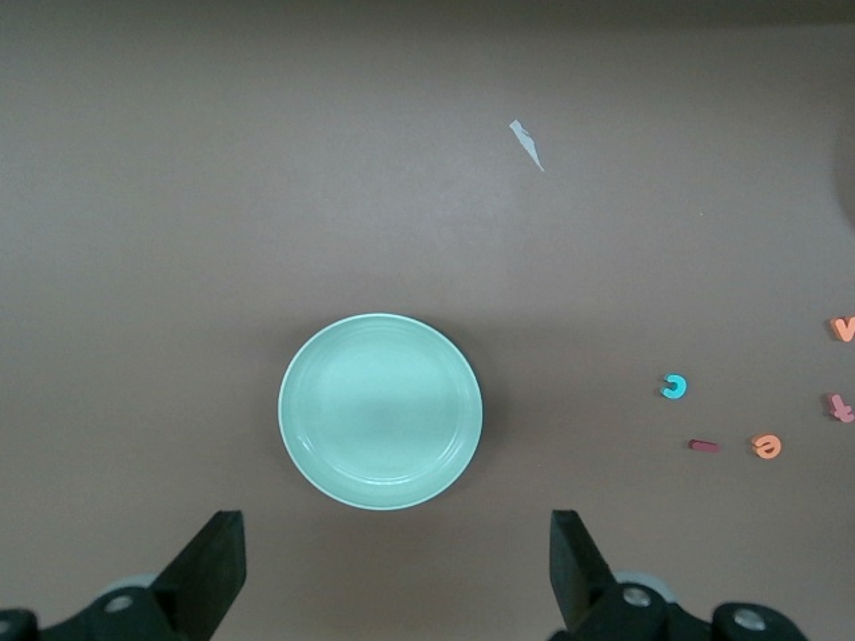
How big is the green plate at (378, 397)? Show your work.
Physical size ≈ 19.6 cm
Edges: (279, 411), (481, 411)
Size in pixels = 481 - 279 = 202 px
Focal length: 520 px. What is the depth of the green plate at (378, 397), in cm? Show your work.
Depth = focal length × physical size / size in pixels = 520 × 19.6 / 202 = 50.5 cm
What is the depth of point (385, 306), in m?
0.512
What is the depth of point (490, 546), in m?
0.546
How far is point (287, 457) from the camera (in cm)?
53.4
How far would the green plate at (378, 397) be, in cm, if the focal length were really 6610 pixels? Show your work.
Depth = focal length × physical size / size in pixels = 6610 × 19.6 / 202 = 641.4 cm
